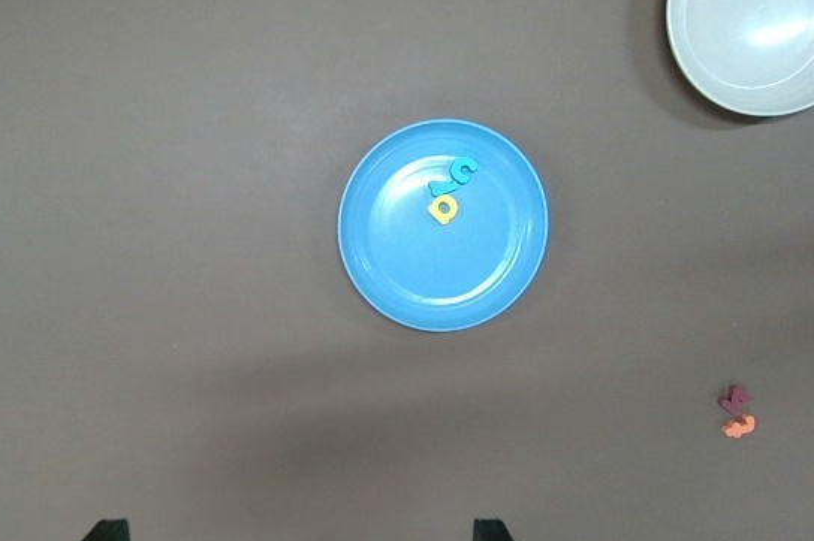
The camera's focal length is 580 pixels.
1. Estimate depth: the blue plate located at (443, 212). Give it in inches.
21.7 in
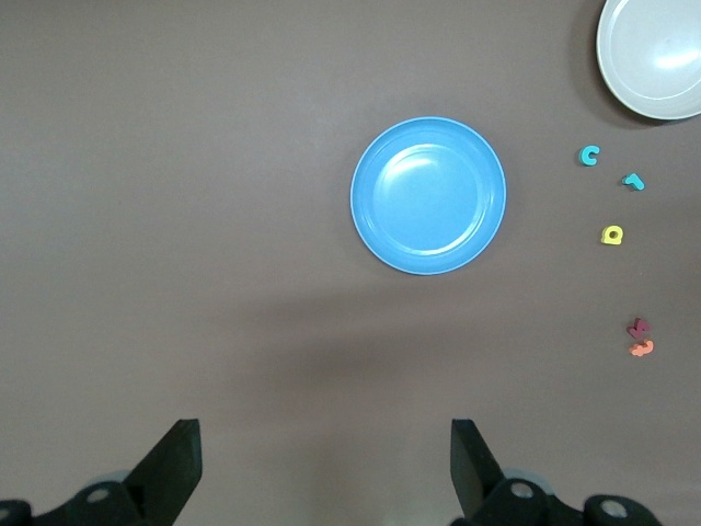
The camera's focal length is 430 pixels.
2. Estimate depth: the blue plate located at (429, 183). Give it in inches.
21.4 in
